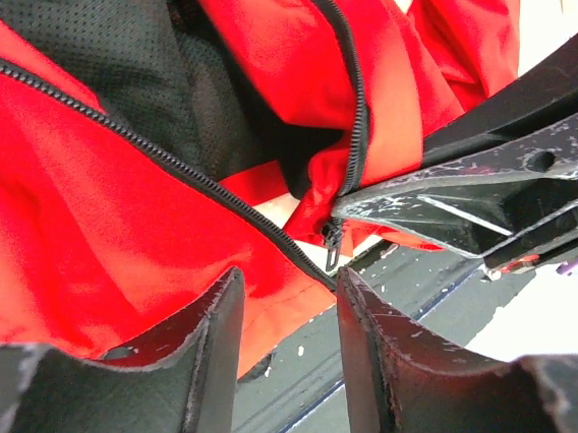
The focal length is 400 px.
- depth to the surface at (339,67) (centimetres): 16.1
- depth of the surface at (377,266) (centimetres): 28.7
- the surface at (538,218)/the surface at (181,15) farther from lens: surface at (181,15)
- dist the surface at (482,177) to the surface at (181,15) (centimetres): 16.6
